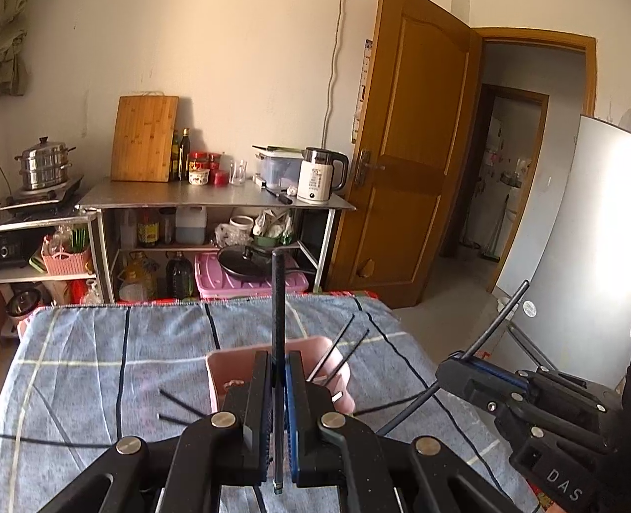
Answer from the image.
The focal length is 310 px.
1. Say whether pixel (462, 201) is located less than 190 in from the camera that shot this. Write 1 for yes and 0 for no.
1
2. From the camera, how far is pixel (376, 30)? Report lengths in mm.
1166 mm
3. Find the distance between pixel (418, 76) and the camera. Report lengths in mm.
1338 mm
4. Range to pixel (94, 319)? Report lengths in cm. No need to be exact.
45 cm
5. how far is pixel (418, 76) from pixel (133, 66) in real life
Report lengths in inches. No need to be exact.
56 in
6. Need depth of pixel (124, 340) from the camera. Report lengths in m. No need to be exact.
0.44 m
